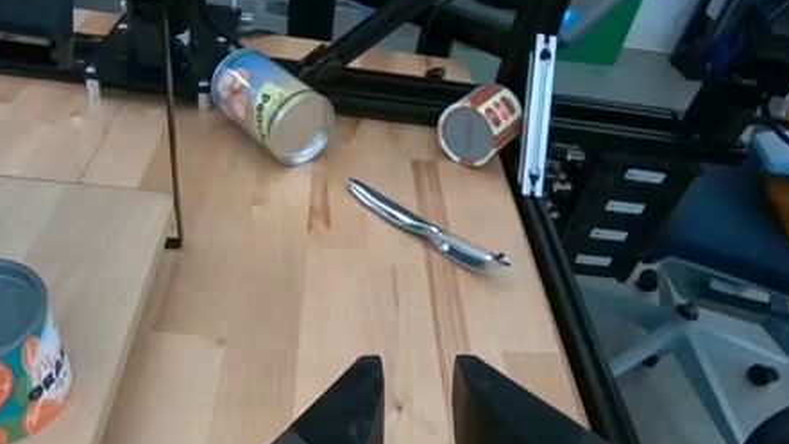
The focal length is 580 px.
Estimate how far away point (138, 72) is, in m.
0.565
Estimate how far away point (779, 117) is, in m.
0.648
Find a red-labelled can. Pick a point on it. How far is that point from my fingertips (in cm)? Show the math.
Where the fingertips would meet: pixel (415, 377), depth ~ 11.0 cm
Red-labelled can: pixel (482, 120), depth ~ 53.7 cm
Forward = object depth - fingertip depth = 53.7 - 11.0 = 42.7 cm
Right of the fingertips ~ 10.2 cm
Down from the fingertips ~ -16.3 cm
Straight-line distance = sqrt(forward**2 + right**2 + down**2) = sqrt(42.7**2 + 10.2**2 + (-16.3)**2) = 46.8 cm
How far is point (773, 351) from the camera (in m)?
1.507
